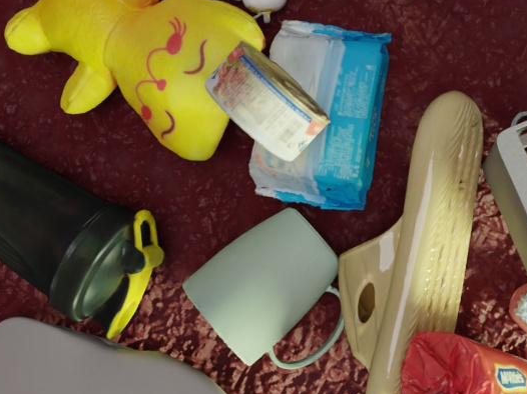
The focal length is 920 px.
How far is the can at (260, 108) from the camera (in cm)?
65.3
